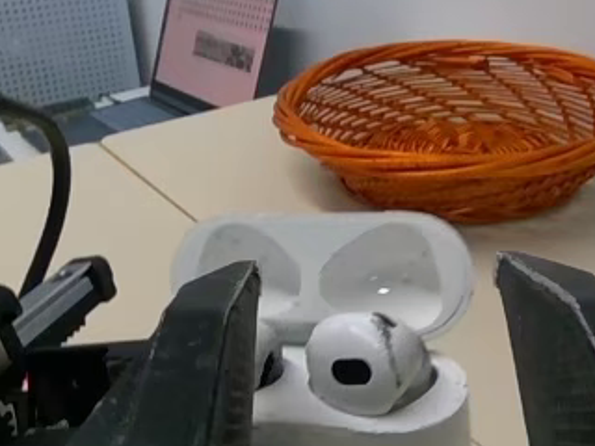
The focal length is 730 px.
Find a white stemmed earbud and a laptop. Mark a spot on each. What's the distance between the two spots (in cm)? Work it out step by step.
White stemmed earbud: at (369, 365), depth ≈ 10.8 cm
Laptop: at (216, 25), depth ≈ 112.0 cm
Difference across the image ≈ 35.2 cm
Depth difference = 112.0 - 10.8 = 101.2 cm
Distance = √(difference across the image² + depth difference²) = √(35.2² + 101.2²) = 107.1 cm
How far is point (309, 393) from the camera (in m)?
0.113
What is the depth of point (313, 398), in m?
0.112
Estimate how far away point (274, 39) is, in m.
1.094
